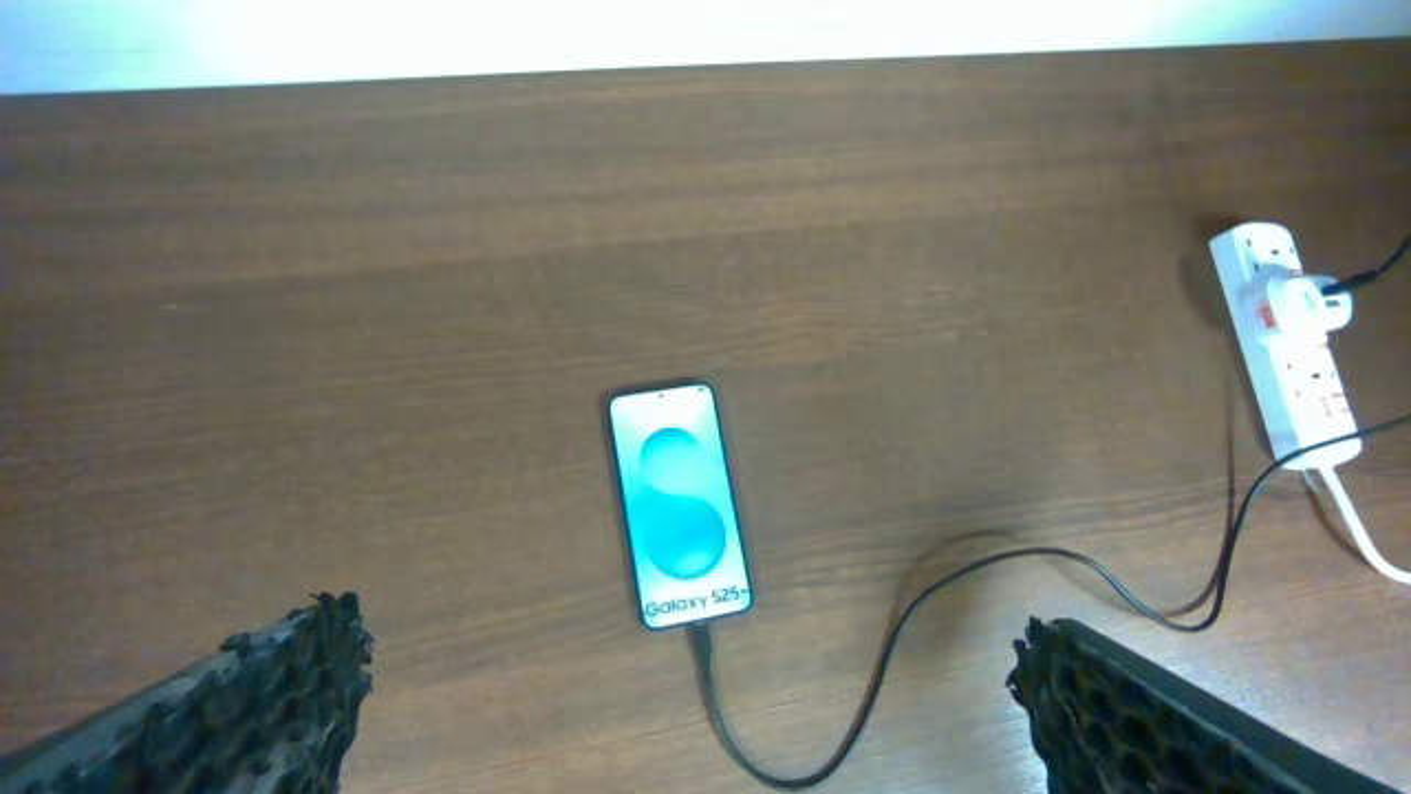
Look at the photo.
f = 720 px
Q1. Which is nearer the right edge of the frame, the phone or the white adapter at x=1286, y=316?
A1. The white adapter.

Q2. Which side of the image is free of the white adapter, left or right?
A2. Left.

